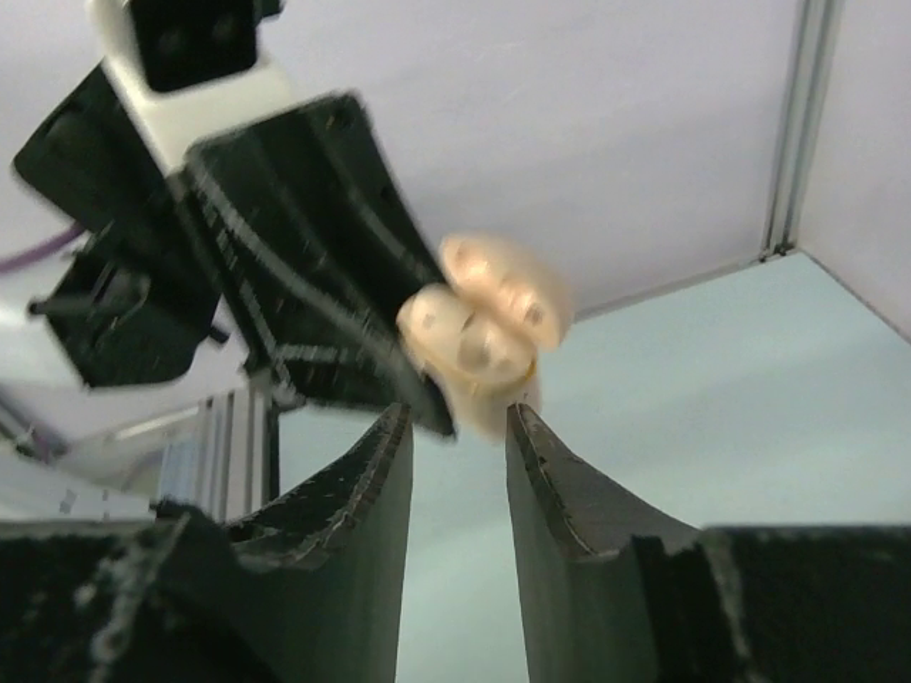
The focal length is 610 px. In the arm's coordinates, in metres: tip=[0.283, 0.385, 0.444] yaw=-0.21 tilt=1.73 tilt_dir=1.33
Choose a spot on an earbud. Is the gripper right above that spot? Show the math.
Earbud: pixel (476, 326)
Spot straight below the gripper: below the image
Gap right in the image ≈ 0.006 m
Gap up in the image ≈ 0.027 m
Image right, in the arm's axes = (cos(yaw), sin(yaw)) = (cos(-0.21), sin(-0.21)) = (0.978, -0.208)
Image up, in the arm's axes = (-sin(yaw), cos(yaw)) = (0.208, 0.978)
Move = gap right * image right + gap up * image up = 0.006 * (0.978, -0.208) + 0.027 * (0.208, 0.978) = (0.011, 0.025) m
Goal = tip + move = (0.283, 0.385) + (0.011, 0.025) = (0.294, 0.410) m
Distance to move = sqrt(0.011^2 + 0.025^2) = 0.027 m
Lined up (within 0.02 m)? 0.027 >= 0.02, so no
